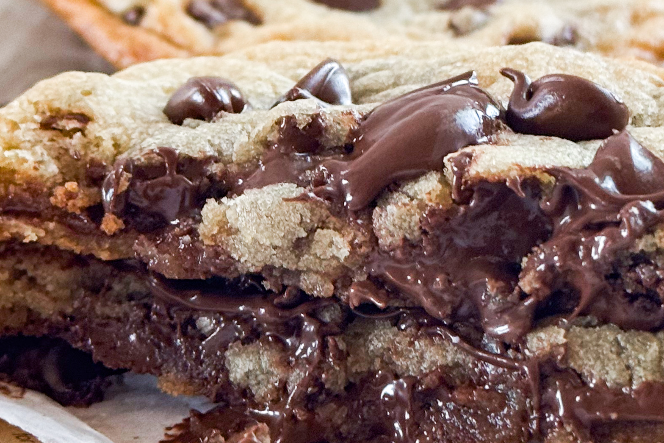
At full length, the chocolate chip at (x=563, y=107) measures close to 1.3 cm.
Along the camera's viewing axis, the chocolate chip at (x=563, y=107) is 26.3 cm out.
